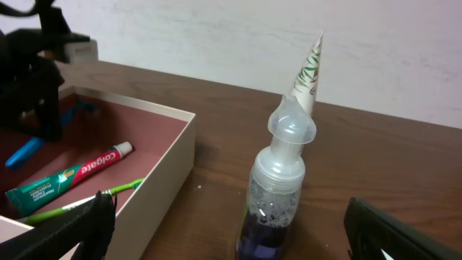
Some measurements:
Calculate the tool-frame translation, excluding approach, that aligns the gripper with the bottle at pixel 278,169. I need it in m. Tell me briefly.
Move 0.035 meters right and 0.026 meters down.
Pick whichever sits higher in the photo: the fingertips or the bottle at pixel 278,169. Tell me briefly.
The bottle at pixel 278,169 is higher in the photo.
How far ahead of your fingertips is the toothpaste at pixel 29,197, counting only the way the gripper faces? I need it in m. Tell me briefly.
Around 0.134 meters forward.
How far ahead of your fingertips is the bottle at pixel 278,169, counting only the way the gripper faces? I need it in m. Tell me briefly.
Around 0.071 meters forward.
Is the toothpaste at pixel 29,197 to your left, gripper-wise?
Yep.
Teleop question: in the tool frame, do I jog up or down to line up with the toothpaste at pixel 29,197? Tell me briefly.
Move the gripper down.
